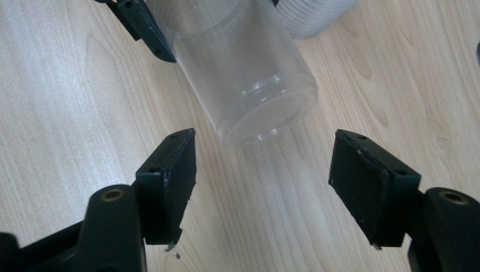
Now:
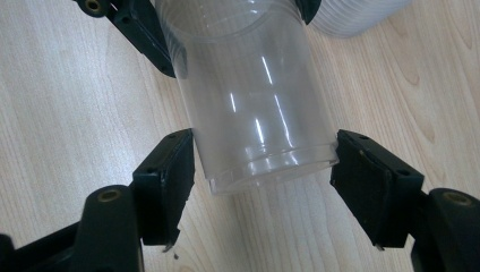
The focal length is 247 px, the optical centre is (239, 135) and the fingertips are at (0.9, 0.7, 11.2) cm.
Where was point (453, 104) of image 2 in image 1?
[401, 93]
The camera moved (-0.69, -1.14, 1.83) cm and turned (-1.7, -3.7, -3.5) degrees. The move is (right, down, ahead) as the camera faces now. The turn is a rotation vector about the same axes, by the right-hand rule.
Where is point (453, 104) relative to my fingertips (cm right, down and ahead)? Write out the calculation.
Match in image 1: (401, 93)
Lens distortion: small
Corrected for the turn = (401, 93) rotated by (1.7, 3.7, 3.5) degrees = (428, 94)
Disparity in x = 428 - 453 = -25 px
Pixels from centre = 428 - 239 = 189 px
Depth = (focal length · move right - pixels from centre · move ahead) / disparity = (247 · (-0.69) - 189 · 1.83) / (-25) = (-170.43 - 345.87) / (-25) = -516.3 / (-25) = 20.7 cm
Right of the camera ≈ 18.1 cm
Down from the camera ≈ -2.6 cm
From the fingertips = (right, down, depth) - fingertips = (18.1, -2.6, 20.7) - (0.9, 0.7, 11.2) = (17.2, -3.3, 9.5) cm
Between the fingers? no
